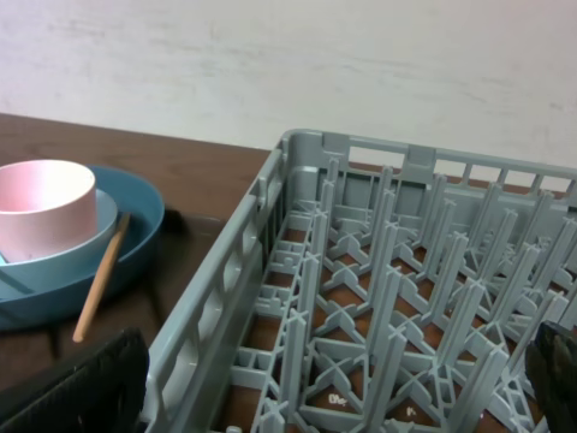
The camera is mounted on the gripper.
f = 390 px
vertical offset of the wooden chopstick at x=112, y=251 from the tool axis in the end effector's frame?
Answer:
down by 7.1 cm
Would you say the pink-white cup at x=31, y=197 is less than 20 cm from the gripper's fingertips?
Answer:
nope
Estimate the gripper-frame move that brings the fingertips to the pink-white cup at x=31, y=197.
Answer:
left by 23.2 cm, down by 4.1 cm, forward by 20.2 cm
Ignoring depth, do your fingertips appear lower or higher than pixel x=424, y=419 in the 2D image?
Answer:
higher
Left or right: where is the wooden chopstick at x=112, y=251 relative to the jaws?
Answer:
left
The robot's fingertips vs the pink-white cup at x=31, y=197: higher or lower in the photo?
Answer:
lower
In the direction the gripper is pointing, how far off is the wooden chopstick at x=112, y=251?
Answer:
approximately 17.2 cm
